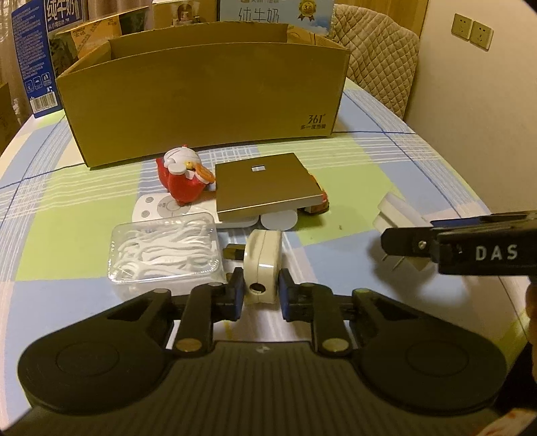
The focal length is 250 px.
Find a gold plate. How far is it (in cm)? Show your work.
Pixel: (254, 186)
Opposite edges: (216, 193), (313, 177)
Apparent size = sqrt((313 - 216)**2 + (193 - 177)**2) = 98 px
Actual size ~ 8.6 cm
Distance = focal length * actual size / apparent size = 250 * 8.6 / 98 = 21.9 cm
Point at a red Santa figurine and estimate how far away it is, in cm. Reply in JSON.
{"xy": [183, 174], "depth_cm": 19.6}
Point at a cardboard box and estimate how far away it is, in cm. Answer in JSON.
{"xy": [205, 84], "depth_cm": 22.7}
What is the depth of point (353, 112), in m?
0.395
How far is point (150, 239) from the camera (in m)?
0.170
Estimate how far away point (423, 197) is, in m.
0.263
